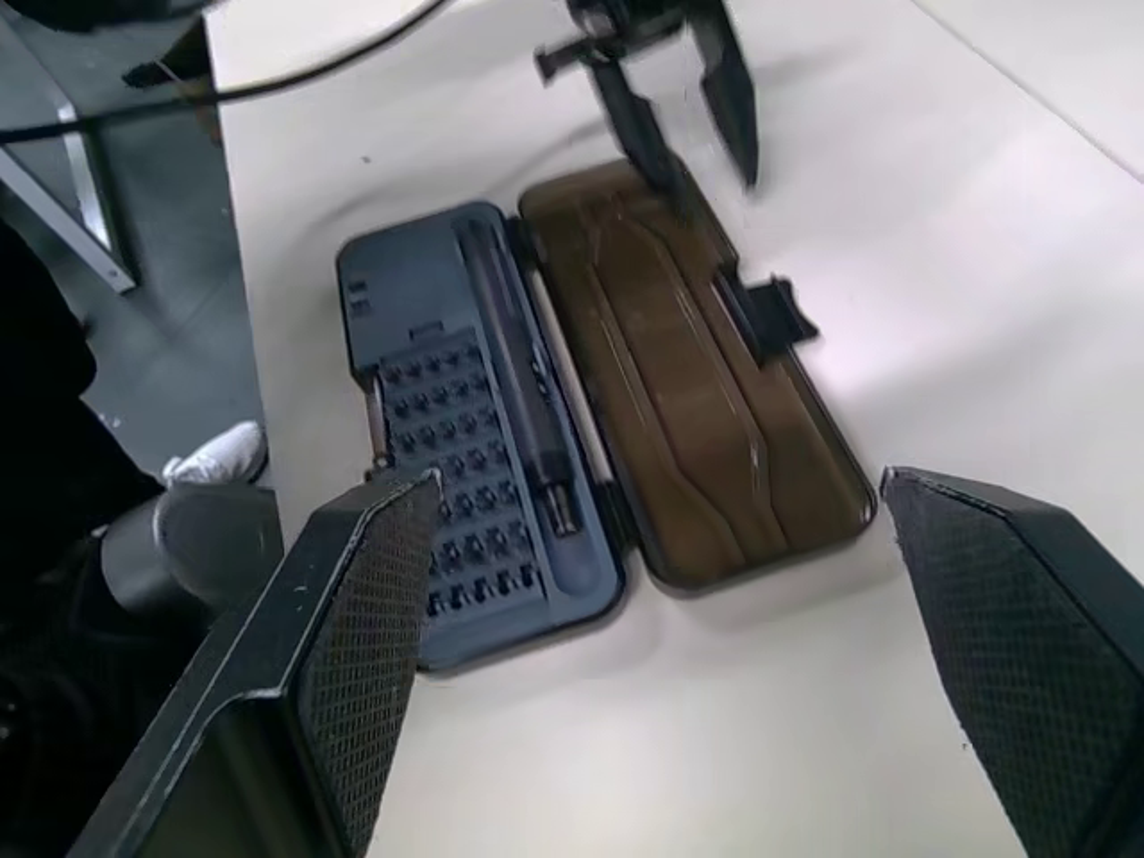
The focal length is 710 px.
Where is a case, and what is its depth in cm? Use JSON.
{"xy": [740, 478], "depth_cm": 25.4}
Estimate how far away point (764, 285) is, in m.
0.292
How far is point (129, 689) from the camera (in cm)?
33.2
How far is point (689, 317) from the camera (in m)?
0.293
